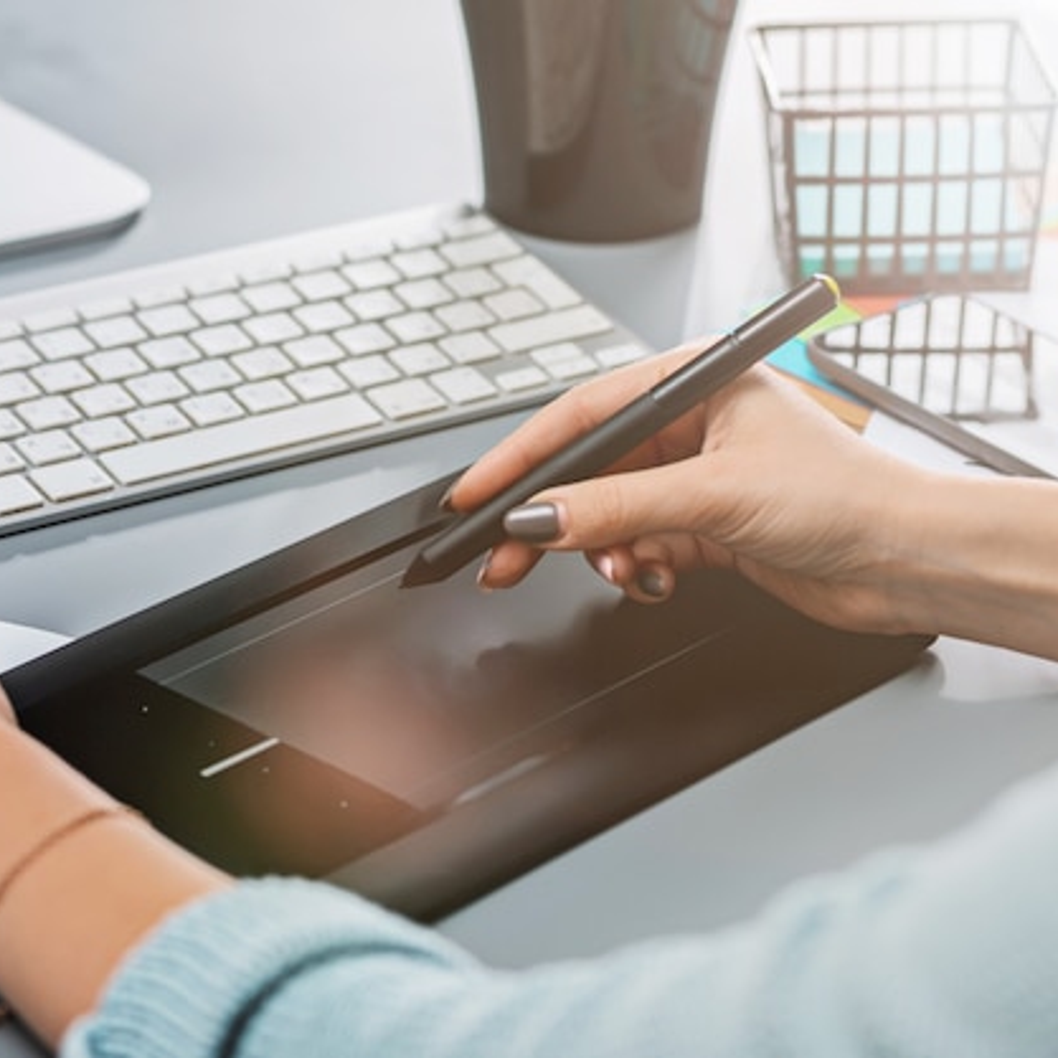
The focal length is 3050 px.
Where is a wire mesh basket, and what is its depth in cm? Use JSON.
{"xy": [907, 150], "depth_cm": 103.5}
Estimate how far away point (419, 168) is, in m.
1.117
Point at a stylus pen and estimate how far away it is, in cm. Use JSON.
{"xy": [630, 427], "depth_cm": 86.2}
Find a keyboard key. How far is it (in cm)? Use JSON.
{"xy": [242, 440], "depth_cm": 92.1}
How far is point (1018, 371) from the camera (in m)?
0.954
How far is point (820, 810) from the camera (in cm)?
78.3
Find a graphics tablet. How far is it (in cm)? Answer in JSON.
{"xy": [430, 709], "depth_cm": 80.2}
